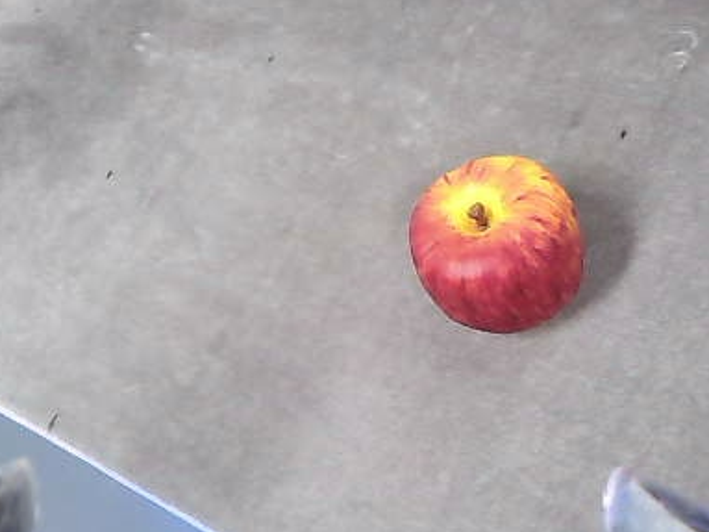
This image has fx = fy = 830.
1. Tell me the sideways offset of the red apple relative to the end effector.
(a) left 7 cm
(b) right 7 cm
(b)
2. Need depth of the red apple from the camera.
(a) 33 cm
(b) 17 cm
(a)
